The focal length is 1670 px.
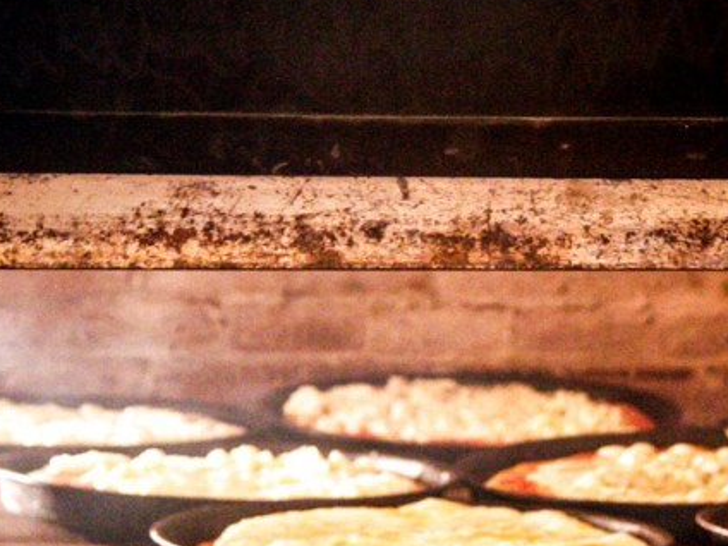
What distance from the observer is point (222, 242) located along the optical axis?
2581mm

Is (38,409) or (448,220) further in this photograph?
(38,409)

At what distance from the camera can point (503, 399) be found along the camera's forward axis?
18.1 feet

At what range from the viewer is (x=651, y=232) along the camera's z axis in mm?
2582

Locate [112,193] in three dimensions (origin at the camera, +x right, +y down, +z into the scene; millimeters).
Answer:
(-387, -123, 2574)

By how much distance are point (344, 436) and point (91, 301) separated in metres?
1.14

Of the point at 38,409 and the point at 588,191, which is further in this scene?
the point at 38,409

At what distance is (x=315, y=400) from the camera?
5488 mm

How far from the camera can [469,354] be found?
5.79 meters

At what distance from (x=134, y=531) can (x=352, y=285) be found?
5.28ft

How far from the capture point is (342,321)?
5779 millimetres

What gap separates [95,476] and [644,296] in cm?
208

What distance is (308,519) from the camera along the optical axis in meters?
4.08

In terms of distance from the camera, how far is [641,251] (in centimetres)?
258

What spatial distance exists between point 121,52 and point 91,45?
5cm

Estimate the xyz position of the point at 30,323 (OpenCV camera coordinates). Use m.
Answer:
(-1.15, 0.17, 5.75)

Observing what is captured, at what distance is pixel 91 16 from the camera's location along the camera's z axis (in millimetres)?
2544

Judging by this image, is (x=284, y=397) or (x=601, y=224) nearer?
(x=601, y=224)

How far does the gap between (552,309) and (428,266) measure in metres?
3.18

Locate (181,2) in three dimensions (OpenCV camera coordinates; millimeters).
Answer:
(-278, -411, 2549)

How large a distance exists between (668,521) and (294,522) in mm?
963
